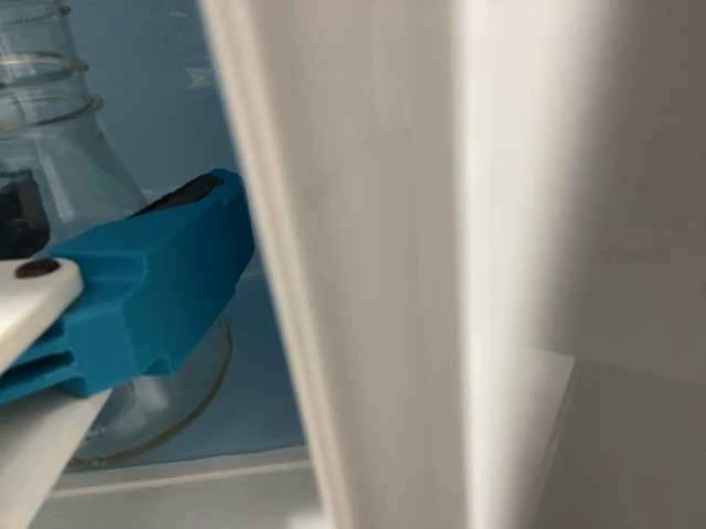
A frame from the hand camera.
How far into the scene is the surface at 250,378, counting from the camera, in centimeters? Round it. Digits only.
19
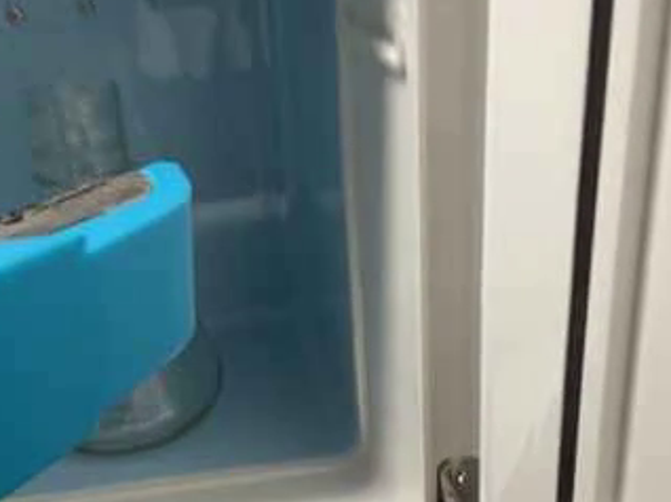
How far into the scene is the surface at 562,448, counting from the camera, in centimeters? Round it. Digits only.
22
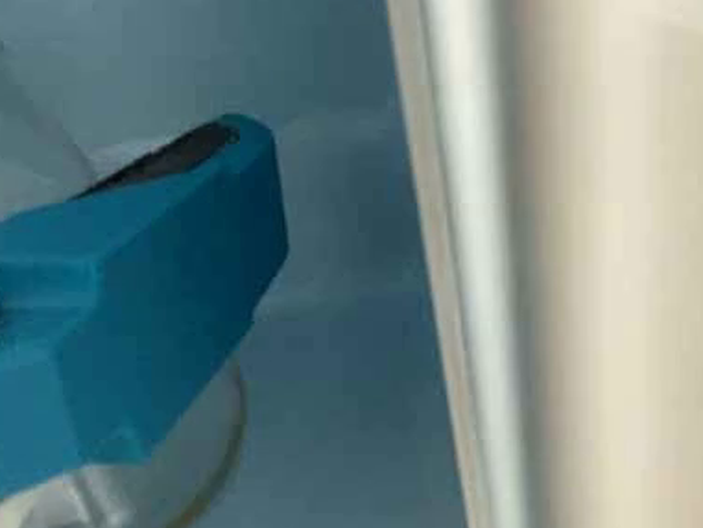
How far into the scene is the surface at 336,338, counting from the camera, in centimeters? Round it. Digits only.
22
